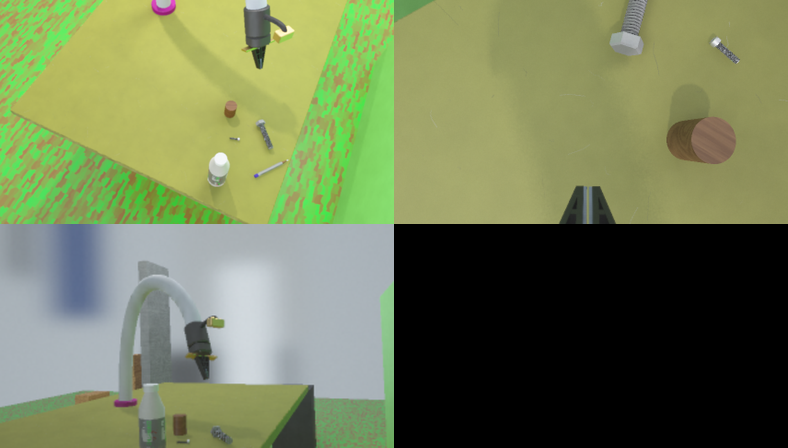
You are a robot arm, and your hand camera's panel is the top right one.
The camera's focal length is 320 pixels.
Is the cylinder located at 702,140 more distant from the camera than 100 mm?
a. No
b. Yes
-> b. Yes
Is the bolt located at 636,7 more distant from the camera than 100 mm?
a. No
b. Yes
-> b. Yes
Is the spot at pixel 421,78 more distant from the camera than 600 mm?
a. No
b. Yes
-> a. No
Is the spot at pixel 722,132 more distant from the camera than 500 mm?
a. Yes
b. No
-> b. No
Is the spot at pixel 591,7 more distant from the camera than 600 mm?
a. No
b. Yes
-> a. No
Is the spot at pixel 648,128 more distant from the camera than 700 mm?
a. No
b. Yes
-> a. No
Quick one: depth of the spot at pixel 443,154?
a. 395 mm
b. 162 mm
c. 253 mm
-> c. 253 mm
